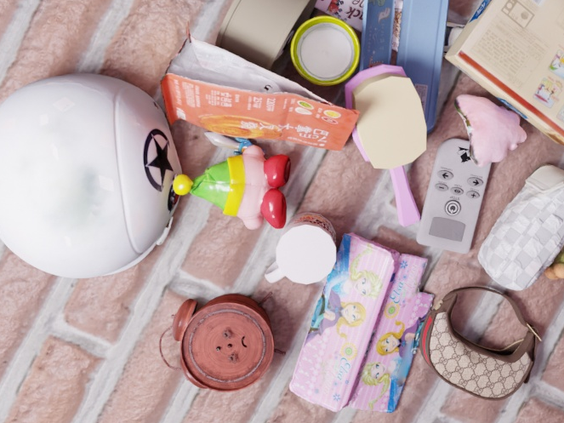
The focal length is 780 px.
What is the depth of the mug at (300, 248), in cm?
101.0
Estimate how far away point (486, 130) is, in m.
1.004
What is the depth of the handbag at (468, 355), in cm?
106.1
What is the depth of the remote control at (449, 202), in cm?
105.3
